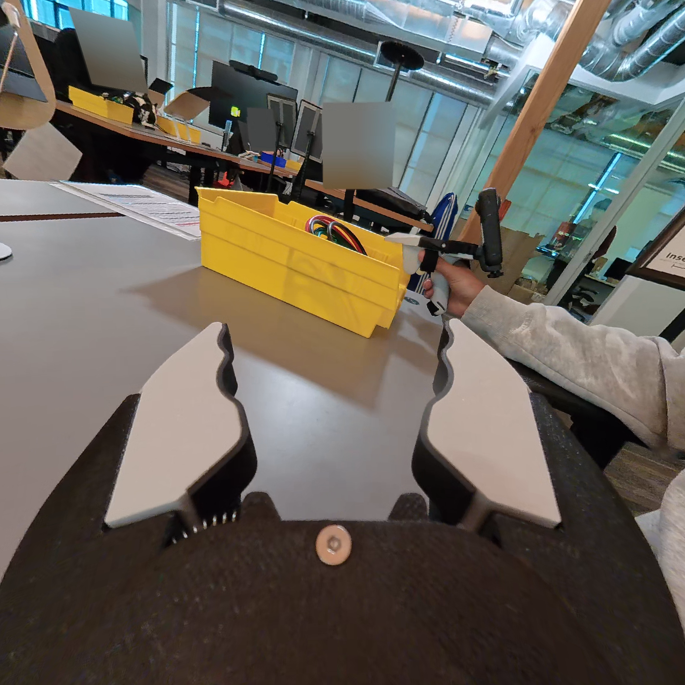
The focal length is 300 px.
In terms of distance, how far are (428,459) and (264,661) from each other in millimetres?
46

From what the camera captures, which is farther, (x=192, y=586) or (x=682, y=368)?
(x=682, y=368)

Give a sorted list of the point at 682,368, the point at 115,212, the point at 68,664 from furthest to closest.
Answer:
the point at 115,212, the point at 682,368, the point at 68,664

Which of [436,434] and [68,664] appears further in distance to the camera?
[436,434]

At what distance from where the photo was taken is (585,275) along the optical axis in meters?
3.997

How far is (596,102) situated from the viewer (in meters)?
3.848

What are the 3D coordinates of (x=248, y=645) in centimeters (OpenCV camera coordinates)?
(-1.3, 4.1, 4.0)

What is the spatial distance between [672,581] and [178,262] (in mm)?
553

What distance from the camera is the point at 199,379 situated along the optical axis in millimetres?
91

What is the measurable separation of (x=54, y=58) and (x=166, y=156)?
2.915 ft

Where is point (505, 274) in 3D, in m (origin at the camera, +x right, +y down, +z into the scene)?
(2.223, -0.931, 4.099)

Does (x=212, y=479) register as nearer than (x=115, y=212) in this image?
Yes

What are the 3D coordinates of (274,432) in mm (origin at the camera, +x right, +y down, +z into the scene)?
(-51, 67, 219)

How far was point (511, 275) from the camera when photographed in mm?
4144

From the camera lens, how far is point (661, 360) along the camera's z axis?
0.398m

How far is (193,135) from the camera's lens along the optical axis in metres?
2.447

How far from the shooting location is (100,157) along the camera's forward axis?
199.3 centimetres

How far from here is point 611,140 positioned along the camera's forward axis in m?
4.275

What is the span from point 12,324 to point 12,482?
0.494 ft

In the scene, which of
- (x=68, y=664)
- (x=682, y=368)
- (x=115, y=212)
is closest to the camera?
(x=68, y=664)

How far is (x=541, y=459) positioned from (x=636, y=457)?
260.5cm

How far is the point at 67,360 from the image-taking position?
21.2cm

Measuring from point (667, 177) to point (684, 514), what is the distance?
202.98 inches
